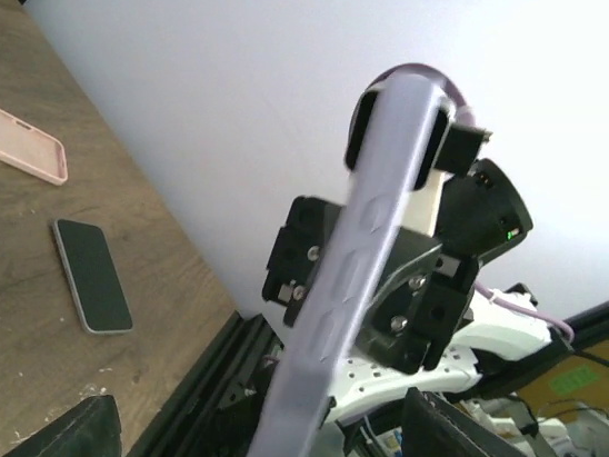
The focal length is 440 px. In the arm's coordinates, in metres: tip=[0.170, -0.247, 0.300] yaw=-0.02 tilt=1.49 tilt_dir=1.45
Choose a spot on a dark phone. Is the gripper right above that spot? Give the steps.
Dark phone: pixel (101, 304)
Spot straight below the gripper: (260, 419)
Offset right in the image ≈ 0.062 m (measured parallel to the ground, though from here the point appears left of the landing spot)
Offset up in the image ≈ 0.328 m
Image right, in the arm's axes = (cos(yaw), sin(yaw)) = (cos(-0.02), sin(-0.02)) = (1.000, -0.020)
Image up, in the arm's axes = (-sin(yaw), cos(yaw)) = (0.020, 1.000)
Move = offset right · image right + offset up · image up = 0.062 · (1.000, -0.020) + 0.328 · (0.020, 1.000) = (0.069, 0.327) m
New position = tip + move = (0.170, -0.247) + (0.069, 0.327) = (0.239, 0.080) m
Length of the move = √(0.069² + 0.327²) = 0.334 m
Lined up (within 0.02 m)? 0.334 ≥ 0.02, so no
